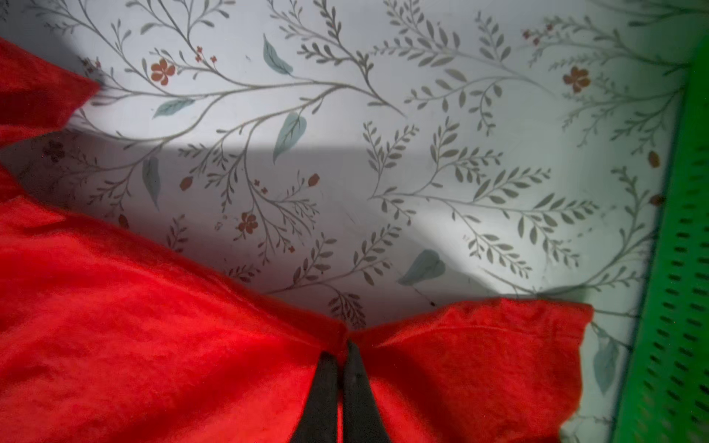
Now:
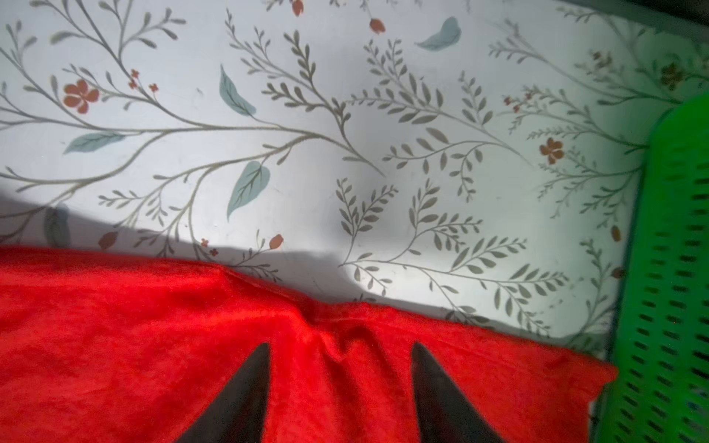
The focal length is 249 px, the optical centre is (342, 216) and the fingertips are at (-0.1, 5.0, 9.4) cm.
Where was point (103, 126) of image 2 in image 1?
[179, 94]
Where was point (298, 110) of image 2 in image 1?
[328, 65]
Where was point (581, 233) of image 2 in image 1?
[612, 160]
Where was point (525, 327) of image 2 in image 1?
[551, 255]
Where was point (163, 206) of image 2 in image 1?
[224, 154]
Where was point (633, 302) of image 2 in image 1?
[669, 231]
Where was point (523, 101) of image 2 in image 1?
[543, 33]
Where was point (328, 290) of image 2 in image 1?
[359, 220]
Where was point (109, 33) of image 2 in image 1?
[180, 20]
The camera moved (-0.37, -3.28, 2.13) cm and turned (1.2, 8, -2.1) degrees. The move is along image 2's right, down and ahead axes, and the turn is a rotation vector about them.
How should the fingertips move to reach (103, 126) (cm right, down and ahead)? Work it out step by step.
In image 1: (179, 94)
Lens distortion: small, but non-square pixels can throw off triangulation
Depth ≈ 12.6 cm
Right of the camera ≈ -12.1 cm
Down from the camera ≈ -4.3 cm
From the fingertips = (right, down, depth) - fingertips = (-12.1, -4.3, 12.6) - (-0.1, 5.0, 9.4) = (-12.0, -9.3, 3.2) cm
Is that point where the fingertips would close? no
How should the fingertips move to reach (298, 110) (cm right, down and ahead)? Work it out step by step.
In image 1: (328, 65)
Lens distortion: small, but non-square pixels can throw off triangulation
Depth ≈ 13.5 cm
Right of the camera ≈ -2.4 cm
Down from the camera ≈ -5.3 cm
From the fingertips = (right, down, depth) - fingertips = (-2.4, -5.3, 13.5) - (-0.1, 5.0, 9.4) = (-2.3, -10.3, 4.1) cm
Is that point where the fingertips would close? no
